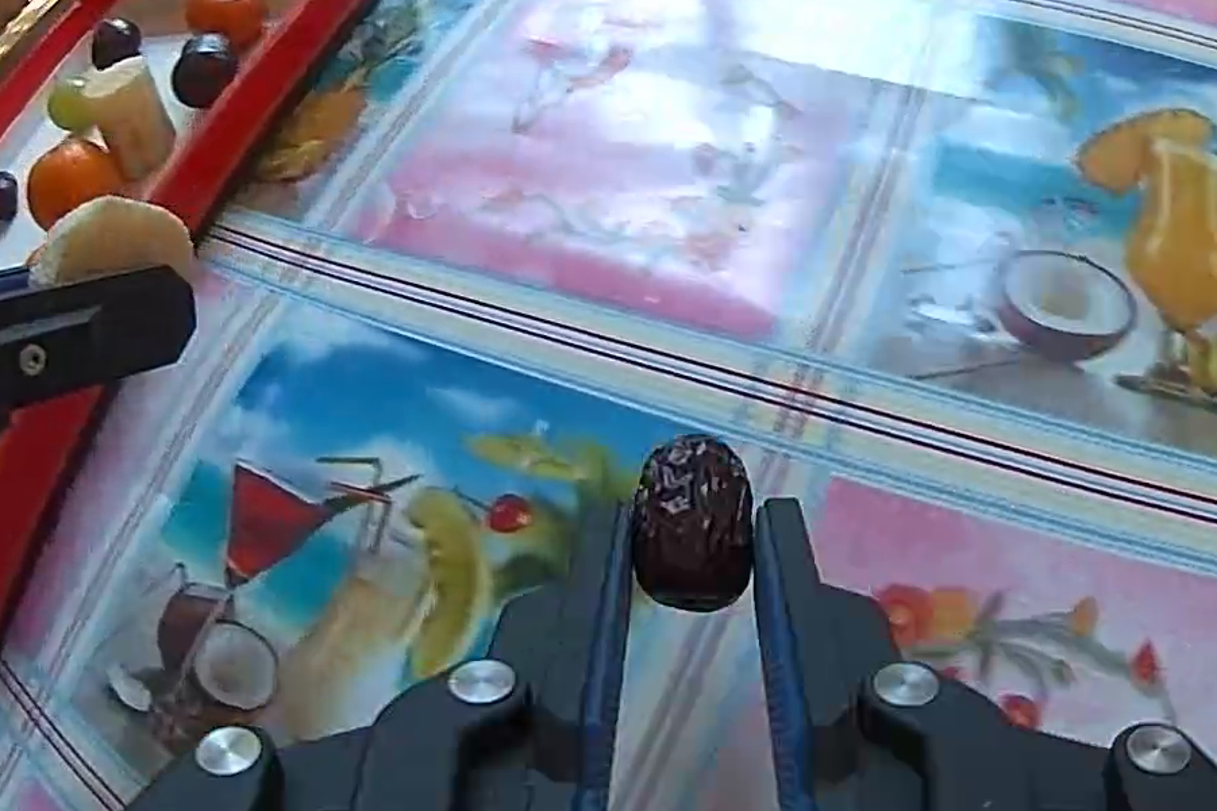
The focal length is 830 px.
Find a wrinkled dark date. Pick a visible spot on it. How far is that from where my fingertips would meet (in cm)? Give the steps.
Where the fingertips would meet: at (693, 548), depth ≈ 12.9 cm
Wrinkled dark date: at (692, 492), depth ≈ 11.7 cm
Ahead = object depth - fingertip depth = 11.7 - 12.9 = -1.2 cm
Right of the fingertips ≈ 0.0 cm
Down from the fingertips ≈ -1.2 cm
Straight-line distance = √(ahead² + right² + down²) = √((-1.2)² + 0.0² + (-1.2)²) = 1.7 cm
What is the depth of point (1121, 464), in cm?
14.4
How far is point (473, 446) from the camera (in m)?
0.17
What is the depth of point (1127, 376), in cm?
15.3
